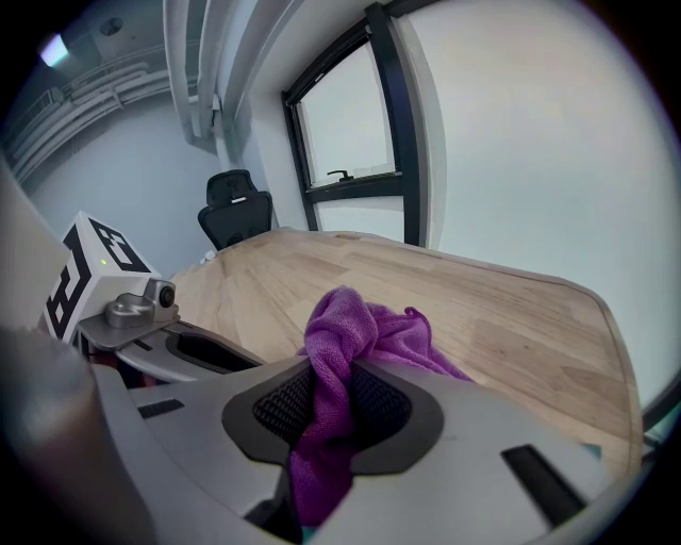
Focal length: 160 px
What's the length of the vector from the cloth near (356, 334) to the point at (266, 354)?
My estimate is 14.1 cm.
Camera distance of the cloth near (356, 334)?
I'd estimate 9.6 cm.
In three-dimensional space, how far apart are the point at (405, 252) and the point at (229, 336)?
The distance is about 37.8 cm.
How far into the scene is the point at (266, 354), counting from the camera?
17.6 cm or so.
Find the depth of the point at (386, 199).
Estimated at 73.3 cm.
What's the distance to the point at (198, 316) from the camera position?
Roughly 27.0 cm.
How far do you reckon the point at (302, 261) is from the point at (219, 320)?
approx 23.6 cm
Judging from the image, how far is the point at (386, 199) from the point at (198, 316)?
Roughly 84.2 cm in a straight line.
